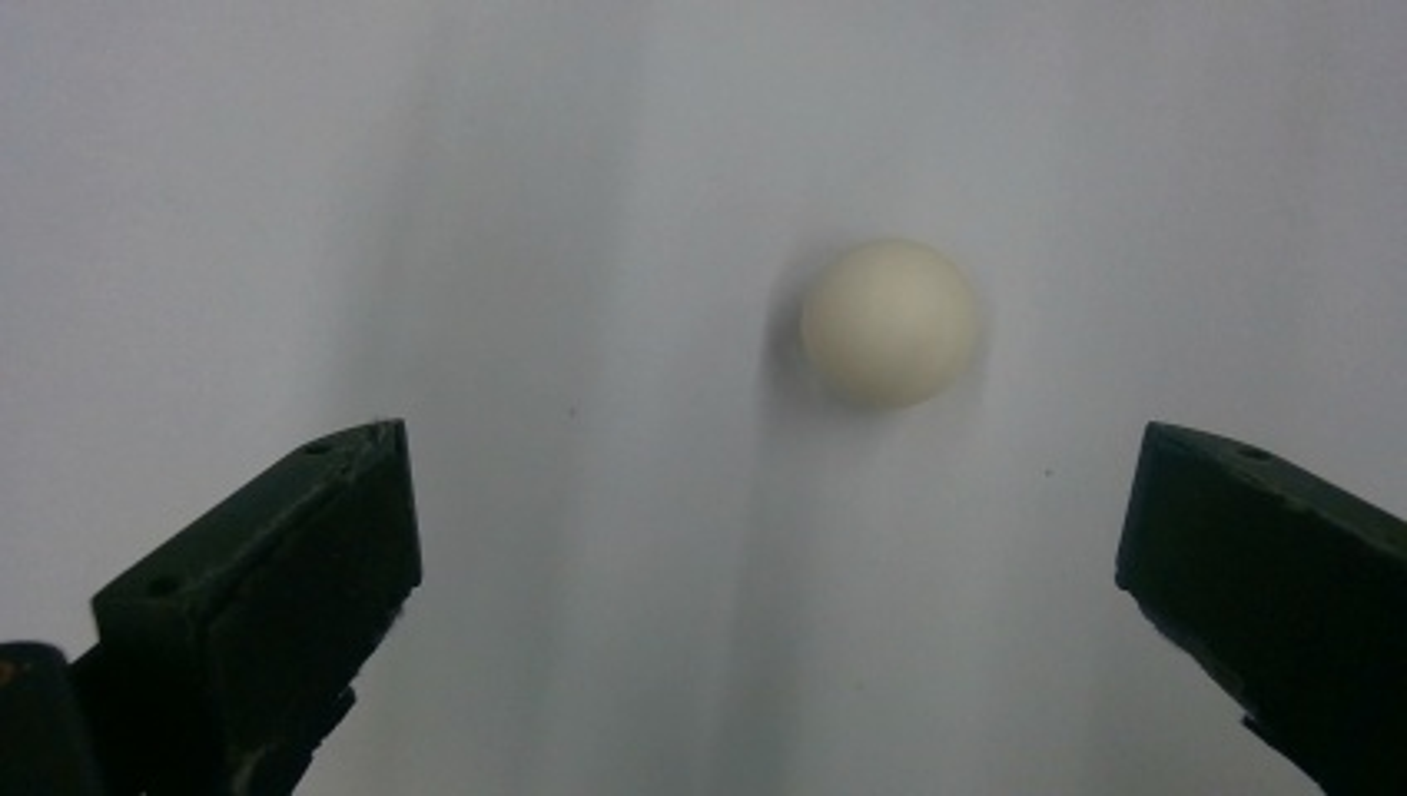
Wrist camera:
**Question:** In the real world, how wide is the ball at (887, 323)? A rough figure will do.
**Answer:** Maybe 4 centimeters.

